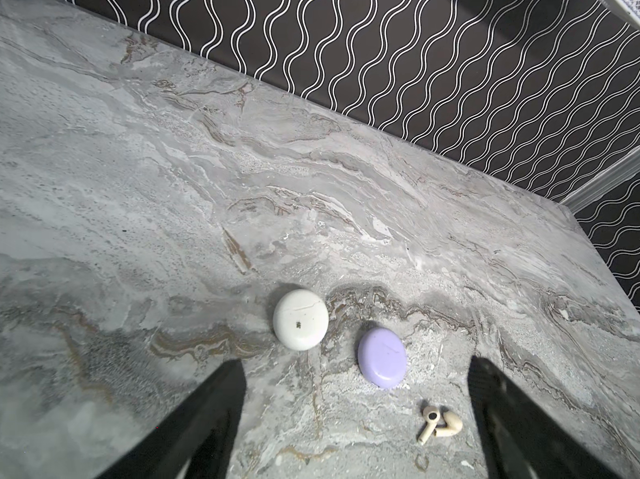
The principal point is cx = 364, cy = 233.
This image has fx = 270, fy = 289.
Q: From the gripper's fingertips, what is the position of the off-white earbud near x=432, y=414, in meters? Axes: x right, y down, z forward.
A: (0.069, 0.119, 0.161)
